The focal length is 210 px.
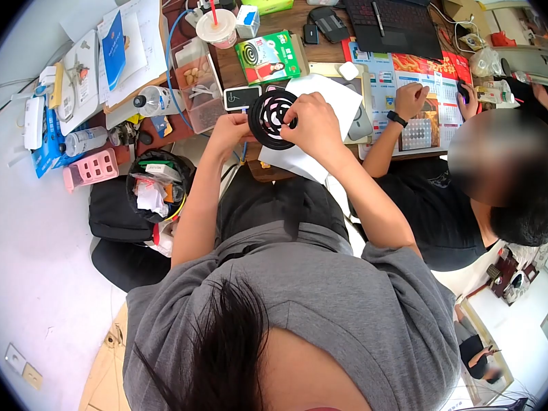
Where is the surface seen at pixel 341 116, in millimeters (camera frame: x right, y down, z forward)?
(186, -250, 525)

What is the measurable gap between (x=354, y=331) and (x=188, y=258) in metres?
0.291

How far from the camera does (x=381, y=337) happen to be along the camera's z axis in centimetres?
16.1

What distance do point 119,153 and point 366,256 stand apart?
33.96 inches

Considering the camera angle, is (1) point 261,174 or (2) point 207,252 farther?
(1) point 261,174

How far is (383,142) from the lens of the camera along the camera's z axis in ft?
1.724

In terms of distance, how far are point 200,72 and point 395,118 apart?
0.626 meters

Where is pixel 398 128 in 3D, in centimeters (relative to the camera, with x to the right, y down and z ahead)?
(35.5, -22.5, 49.4)

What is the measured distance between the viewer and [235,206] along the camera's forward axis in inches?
20.10

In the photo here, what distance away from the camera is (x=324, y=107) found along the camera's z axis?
10.95 inches

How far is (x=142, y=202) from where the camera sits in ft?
2.181

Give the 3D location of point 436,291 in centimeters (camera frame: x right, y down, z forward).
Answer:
(22.9, 11.9, 21.0)

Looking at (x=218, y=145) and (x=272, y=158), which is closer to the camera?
(x=218, y=145)

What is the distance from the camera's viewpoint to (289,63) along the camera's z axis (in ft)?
1.489

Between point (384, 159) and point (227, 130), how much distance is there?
0.448m

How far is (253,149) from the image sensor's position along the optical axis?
0.584m

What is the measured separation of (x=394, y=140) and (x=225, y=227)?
1.714ft

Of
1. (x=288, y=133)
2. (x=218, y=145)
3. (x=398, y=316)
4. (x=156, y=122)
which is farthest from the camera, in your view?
(x=156, y=122)

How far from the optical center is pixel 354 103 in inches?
20.01

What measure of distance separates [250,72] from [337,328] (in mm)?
562

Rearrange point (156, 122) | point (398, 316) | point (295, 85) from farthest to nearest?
point (156, 122), point (295, 85), point (398, 316)

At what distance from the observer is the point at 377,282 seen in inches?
8.43
